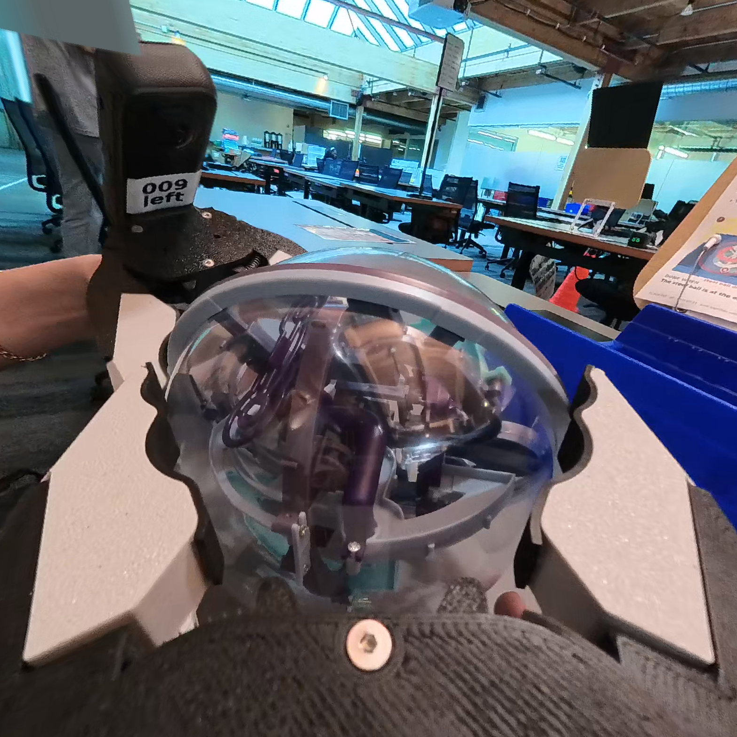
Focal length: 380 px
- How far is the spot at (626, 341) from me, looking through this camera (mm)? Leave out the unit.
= 440
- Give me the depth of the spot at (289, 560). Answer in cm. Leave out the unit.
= 12.7
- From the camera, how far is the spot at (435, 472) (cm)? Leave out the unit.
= 11.9
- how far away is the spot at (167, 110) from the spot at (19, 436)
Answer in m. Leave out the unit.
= 1.540
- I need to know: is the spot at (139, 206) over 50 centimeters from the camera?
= no
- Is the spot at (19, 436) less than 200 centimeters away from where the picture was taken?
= yes
